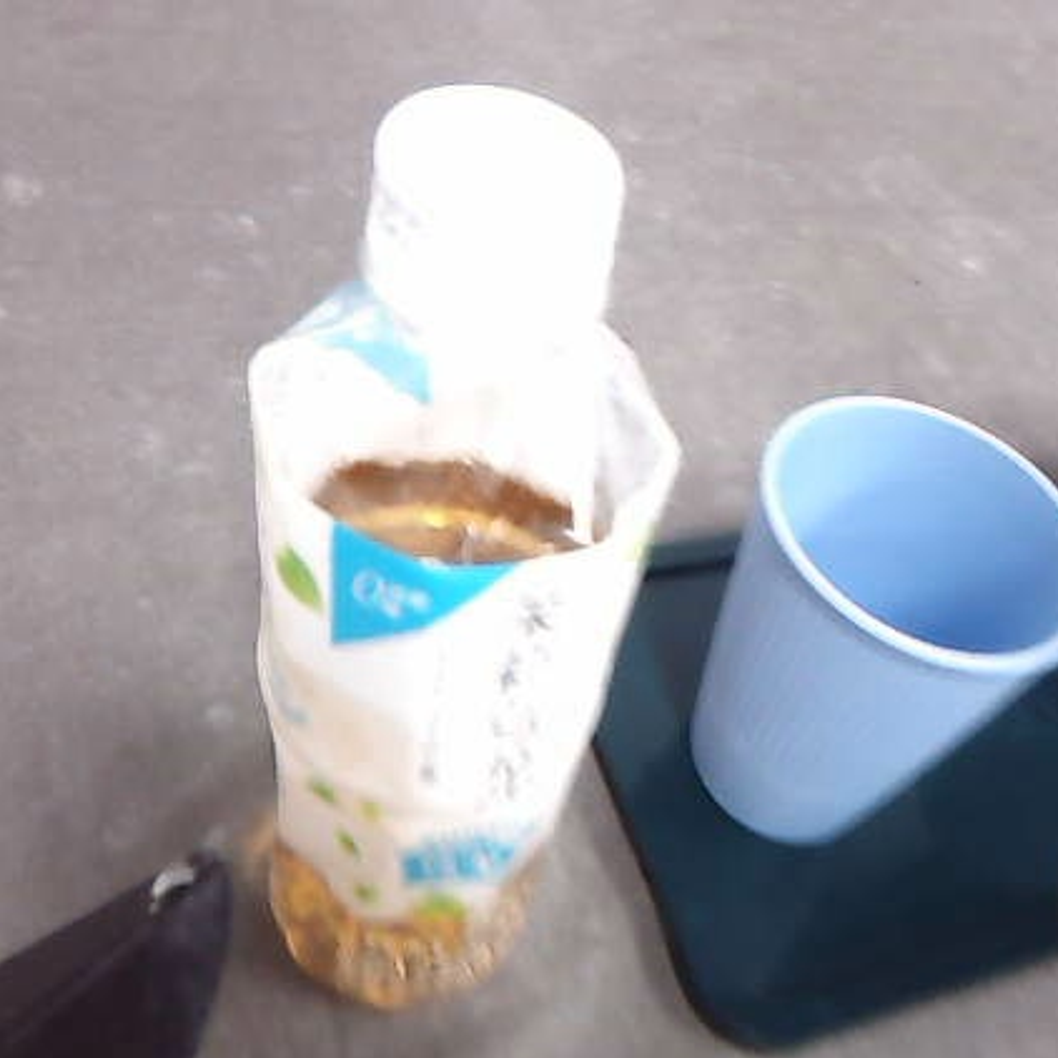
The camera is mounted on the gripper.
Which would survive longer if the image were gradually cropped from the right: the cup located at (916, 575) or the bottle located at (470, 452)?
the bottle
Sliding the cup located at (916, 575) toward the bottle located at (470, 452)? Push it right or left, as the camera sees it?
left
